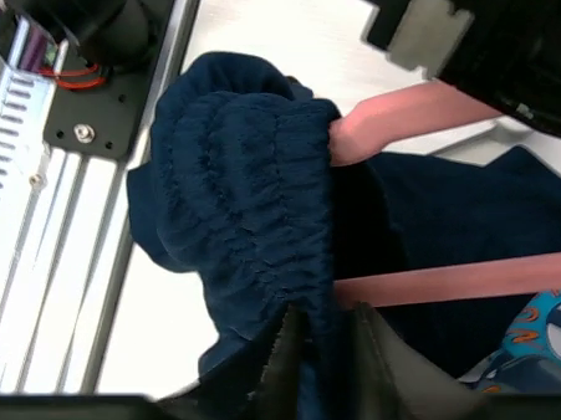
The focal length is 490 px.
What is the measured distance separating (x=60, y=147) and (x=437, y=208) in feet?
1.001

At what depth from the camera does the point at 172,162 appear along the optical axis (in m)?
0.140

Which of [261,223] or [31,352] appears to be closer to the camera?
[261,223]

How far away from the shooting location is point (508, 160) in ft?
1.286

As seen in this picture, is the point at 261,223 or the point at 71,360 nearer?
the point at 261,223

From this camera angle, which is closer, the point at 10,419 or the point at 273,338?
the point at 10,419

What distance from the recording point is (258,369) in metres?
0.090

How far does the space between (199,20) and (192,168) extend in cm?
33.2

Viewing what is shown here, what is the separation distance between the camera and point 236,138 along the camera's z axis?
0.130 m

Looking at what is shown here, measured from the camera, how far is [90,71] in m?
0.416

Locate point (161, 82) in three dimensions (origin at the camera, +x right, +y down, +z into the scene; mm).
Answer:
(-96, -103, 419)

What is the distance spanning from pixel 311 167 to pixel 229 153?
0.023 meters

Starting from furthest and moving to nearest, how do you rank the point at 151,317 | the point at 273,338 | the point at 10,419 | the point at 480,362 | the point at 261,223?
the point at 151,317, the point at 480,362, the point at 261,223, the point at 273,338, the point at 10,419

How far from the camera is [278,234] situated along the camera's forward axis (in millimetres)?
130

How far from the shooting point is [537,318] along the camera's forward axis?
270mm

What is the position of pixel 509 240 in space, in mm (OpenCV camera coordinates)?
(188, 25, 382)

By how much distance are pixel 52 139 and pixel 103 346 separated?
0.170m

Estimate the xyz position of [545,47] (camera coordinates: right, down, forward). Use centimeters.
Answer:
(4.6, -2.8, 8.1)

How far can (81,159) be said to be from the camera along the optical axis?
16.37 inches

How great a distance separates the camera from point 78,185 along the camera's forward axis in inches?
16.23

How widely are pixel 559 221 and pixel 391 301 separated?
313mm

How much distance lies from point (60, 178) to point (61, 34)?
12.7 centimetres

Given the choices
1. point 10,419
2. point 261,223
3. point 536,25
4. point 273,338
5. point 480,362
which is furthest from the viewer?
point 480,362
